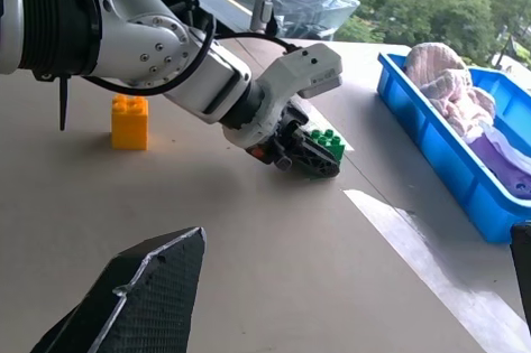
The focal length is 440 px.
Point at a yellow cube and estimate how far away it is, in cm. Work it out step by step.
Location: (129, 114)
Endpoints: (111, 122), (147, 122)
Span in pixels = 147 - 111 = 36 px
Real span ≈ 3.0 cm
Depth = focal length × real span / span in pixels = 440 × 3.0 / 36 = 36.7 cm
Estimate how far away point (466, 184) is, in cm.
45.3
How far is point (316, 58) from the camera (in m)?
0.387
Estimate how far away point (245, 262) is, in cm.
33.0
